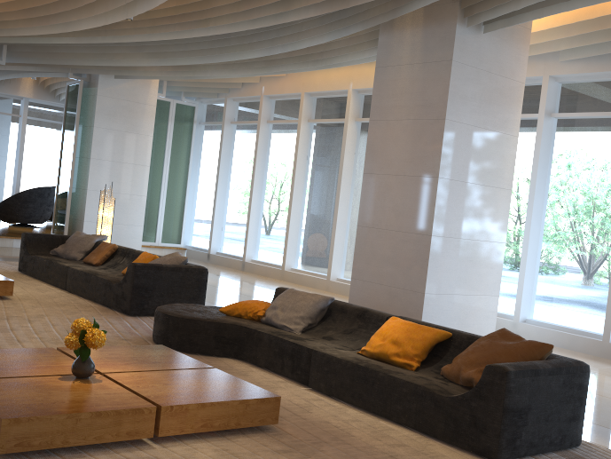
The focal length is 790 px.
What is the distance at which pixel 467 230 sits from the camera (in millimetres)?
8649

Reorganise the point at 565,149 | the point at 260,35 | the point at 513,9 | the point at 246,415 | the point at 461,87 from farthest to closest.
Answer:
1. the point at 260,35
2. the point at 565,149
3. the point at 461,87
4. the point at 513,9
5. the point at 246,415

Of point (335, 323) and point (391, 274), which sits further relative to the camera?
point (391, 274)

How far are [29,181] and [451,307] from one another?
56.8 feet

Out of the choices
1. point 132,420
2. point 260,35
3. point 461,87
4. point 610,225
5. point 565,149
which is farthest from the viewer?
point 260,35

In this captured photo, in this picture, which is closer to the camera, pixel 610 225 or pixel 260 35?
pixel 610 225

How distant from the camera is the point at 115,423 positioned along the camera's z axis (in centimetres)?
421

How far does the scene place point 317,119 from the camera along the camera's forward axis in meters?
14.5

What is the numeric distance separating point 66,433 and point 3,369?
3.29 ft

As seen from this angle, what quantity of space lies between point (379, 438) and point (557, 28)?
661 centimetres

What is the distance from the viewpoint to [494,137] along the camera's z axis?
877 centimetres

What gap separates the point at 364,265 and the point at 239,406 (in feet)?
15.4

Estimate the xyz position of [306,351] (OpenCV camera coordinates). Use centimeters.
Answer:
(1, 94, 610)

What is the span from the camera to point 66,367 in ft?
16.6

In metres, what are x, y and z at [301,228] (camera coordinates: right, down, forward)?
(-0.07, -0.02, 14.75)

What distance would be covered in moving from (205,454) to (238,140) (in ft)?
42.2

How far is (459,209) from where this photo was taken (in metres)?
8.54

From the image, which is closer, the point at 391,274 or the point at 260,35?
the point at 391,274

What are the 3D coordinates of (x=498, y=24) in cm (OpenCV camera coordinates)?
(204, -217, 821)

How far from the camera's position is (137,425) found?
428 centimetres

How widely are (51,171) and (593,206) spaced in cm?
1749

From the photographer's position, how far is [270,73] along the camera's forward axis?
13168 millimetres

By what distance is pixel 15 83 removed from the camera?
2206cm
